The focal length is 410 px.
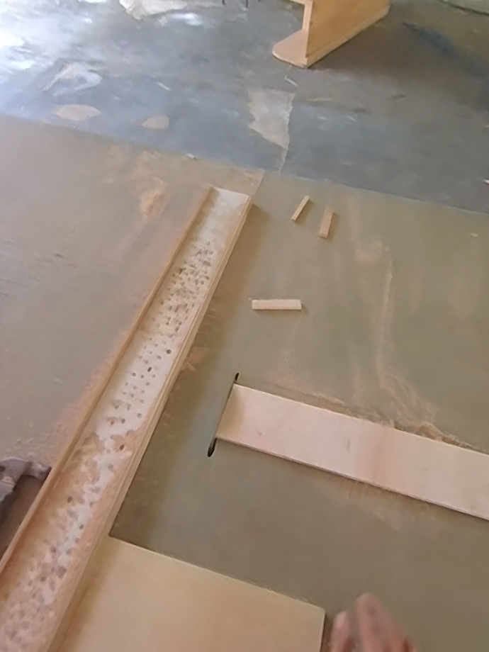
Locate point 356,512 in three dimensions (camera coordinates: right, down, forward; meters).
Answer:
(0.167, 0.278, 0.613)

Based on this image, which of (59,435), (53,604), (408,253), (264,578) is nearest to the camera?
(53,604)

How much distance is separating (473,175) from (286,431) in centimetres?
215.0

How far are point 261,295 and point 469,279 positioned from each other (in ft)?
1.48

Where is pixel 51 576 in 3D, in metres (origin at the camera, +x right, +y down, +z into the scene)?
(-0.254, 0.330, 0.542)

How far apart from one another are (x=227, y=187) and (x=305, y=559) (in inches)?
32.03

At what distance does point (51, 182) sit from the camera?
3.364 feet

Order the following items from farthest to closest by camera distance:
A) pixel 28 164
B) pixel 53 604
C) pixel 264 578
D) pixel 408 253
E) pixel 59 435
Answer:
pixel 28 164
pixel 408 253
pixel 59 435
pixel 264 578
pixel 53 604

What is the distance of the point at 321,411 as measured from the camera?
709 millimetres

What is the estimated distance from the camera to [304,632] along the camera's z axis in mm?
519

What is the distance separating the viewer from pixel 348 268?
88.8 cm

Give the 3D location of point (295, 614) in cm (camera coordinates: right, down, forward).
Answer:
(6.6, 37.2, 53.1)

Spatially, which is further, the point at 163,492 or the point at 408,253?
the point at 408,253

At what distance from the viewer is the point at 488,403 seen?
0.74 m

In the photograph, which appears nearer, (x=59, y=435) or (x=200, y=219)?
(x=59, y=435)

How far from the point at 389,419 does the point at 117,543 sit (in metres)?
0.47

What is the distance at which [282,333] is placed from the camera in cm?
79.6

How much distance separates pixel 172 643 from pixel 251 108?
2.66 meters

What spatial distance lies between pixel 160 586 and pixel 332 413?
36.4 centimetres

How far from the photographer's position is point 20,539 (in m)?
0.56

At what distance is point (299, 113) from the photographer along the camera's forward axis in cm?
246.5

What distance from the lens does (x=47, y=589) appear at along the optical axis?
535mm

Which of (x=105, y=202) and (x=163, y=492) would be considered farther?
(x=105, y=202)
